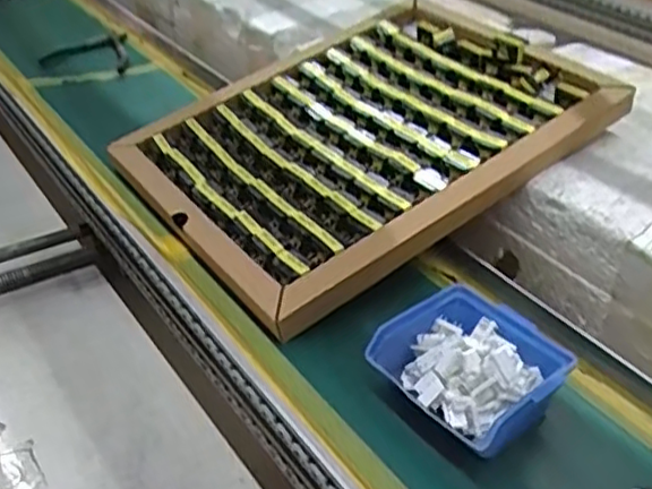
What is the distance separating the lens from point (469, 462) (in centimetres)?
45.9

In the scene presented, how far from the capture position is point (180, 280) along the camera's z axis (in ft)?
1.898

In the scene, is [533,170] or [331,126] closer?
[533,170]

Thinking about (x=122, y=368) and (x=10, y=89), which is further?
(x=10, y=89)

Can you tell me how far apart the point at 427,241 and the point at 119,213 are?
0.278m

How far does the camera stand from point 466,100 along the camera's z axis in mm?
662

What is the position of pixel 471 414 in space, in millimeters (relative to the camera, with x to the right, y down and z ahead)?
(90, 105, 440)

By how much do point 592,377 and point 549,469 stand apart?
0.092 metres

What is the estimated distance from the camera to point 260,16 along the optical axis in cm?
91.8

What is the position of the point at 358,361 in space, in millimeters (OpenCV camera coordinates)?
(23, 82, 501)

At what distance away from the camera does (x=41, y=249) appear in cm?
75.0

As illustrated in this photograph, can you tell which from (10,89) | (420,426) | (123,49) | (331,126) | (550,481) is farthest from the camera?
(123,49)

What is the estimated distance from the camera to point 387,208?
0.566 m

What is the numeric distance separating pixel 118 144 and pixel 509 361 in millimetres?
415

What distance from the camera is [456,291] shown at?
1.654 feet

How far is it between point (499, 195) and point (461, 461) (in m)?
0.223

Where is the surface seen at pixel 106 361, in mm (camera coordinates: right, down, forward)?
(-199, 107, 655)

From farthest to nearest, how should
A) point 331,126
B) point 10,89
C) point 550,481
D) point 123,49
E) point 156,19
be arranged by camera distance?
point 156,19 > point 123,49 > point 10,89 > point 331,126 > point 550,481

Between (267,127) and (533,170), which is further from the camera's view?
(267,127)

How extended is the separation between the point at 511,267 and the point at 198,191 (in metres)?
0.292

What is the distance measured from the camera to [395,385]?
480 mm

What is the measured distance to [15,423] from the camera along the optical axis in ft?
1.914

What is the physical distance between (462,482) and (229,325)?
0.663ft
